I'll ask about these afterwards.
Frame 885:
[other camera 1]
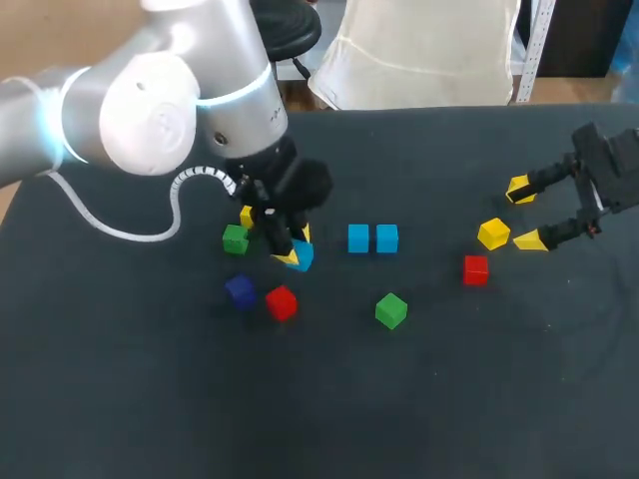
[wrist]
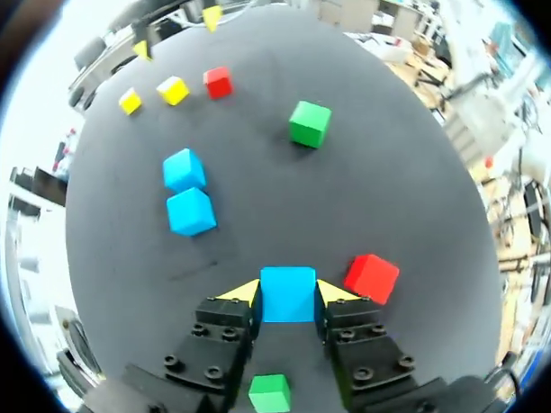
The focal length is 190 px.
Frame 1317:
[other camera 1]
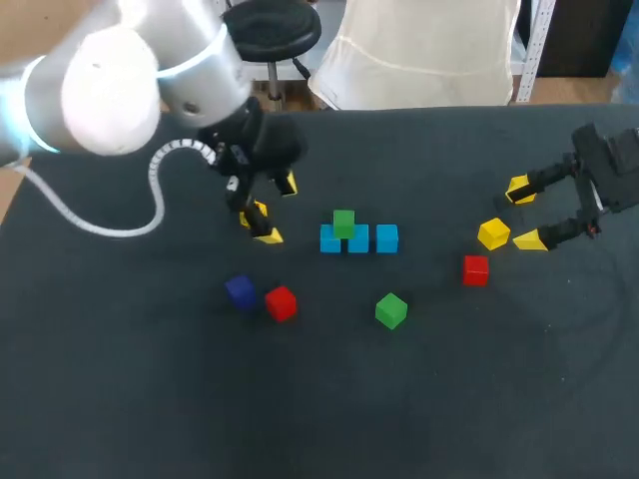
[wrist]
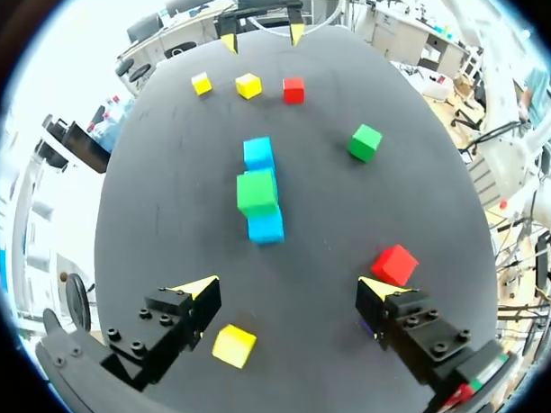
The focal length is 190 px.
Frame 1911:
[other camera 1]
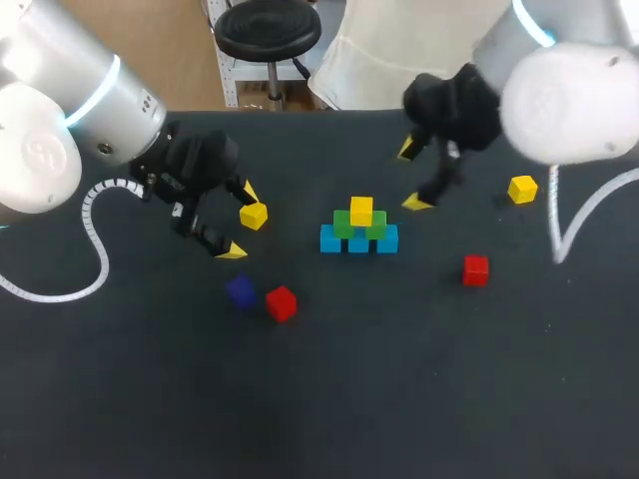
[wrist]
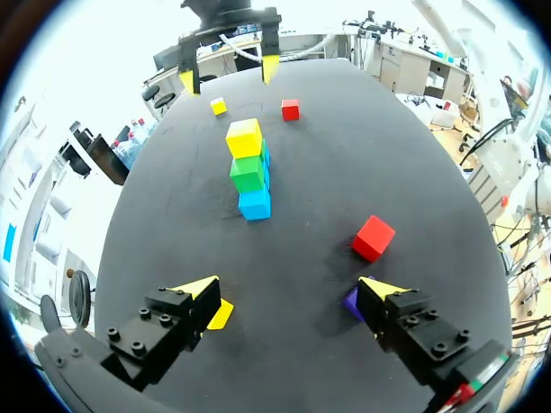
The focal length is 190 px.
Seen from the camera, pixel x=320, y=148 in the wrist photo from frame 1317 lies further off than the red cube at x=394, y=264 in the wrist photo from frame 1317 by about 8.6 centimeters.
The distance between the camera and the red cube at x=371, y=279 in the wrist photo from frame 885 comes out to 11.7 centimeters.
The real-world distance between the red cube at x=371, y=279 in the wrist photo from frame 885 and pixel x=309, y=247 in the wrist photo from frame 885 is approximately 5.9 centimeters.
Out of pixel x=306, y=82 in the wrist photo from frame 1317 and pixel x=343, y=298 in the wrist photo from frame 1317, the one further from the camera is pixel x=306, y=82 in the wrist photo from frame 1317.
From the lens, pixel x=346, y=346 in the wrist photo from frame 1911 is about 13.2 centimeters away.
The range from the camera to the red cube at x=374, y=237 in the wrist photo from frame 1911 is 15.7 centimeters.
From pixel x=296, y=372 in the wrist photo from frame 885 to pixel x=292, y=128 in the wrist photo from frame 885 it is 23.0 centimeters.
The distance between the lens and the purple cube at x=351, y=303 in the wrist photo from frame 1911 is 13.1 centimeters.
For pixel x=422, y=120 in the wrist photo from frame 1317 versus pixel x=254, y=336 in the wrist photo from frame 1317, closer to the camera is pixel x=254, y=336 in the wrist photo from frame 1317.
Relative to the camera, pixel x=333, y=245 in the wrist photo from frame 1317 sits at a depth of 18.7 centimeters.
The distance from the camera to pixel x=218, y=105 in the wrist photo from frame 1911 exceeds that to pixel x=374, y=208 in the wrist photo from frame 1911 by 18.1 centimeters.
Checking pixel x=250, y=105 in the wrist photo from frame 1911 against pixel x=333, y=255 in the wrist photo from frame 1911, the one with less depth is pixel x=333, y=255 in the wrist photo from frame 1911.
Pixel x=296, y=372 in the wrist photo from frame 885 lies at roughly 12.5 centimeters from the camera.
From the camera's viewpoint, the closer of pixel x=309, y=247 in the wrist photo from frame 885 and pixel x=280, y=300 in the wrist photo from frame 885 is pixel x=280, y=300 in the wrist photo from frame 885.
